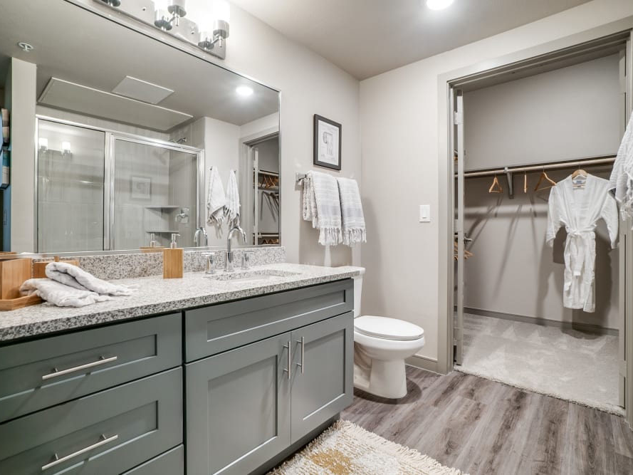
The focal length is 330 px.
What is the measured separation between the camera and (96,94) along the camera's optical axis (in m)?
1.44

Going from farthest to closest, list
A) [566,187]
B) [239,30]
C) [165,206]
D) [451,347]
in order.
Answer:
[566,187]
[451,347]
[239,30]
[165,206]

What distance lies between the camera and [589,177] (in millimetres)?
3112

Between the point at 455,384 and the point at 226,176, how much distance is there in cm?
205

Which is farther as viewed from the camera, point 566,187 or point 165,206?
point 566,187

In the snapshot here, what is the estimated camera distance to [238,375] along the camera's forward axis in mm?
1244

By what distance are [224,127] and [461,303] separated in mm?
2086

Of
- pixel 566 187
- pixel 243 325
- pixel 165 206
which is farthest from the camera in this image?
pixel 566 187

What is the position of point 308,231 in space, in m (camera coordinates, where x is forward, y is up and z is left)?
(2.42, 0.05, 0.06)

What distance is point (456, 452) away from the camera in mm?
1588

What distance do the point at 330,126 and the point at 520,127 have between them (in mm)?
2378

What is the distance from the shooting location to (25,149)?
1247mm

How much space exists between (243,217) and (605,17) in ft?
7.75

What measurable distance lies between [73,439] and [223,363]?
448 millimetres

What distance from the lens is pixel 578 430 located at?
176 cm

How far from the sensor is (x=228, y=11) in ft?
6.16

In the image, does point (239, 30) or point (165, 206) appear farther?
point (239, 30)

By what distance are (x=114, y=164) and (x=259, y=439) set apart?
4.40ft

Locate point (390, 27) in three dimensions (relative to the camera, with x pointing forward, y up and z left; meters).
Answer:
(2.15, 1.37, -0.48)

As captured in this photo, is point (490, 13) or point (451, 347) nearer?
point (490, 13)

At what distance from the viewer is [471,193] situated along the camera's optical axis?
4055 millimetres

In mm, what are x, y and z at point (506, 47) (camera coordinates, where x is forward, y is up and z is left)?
(2221, 1268, -1267)

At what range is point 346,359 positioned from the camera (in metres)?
1.77
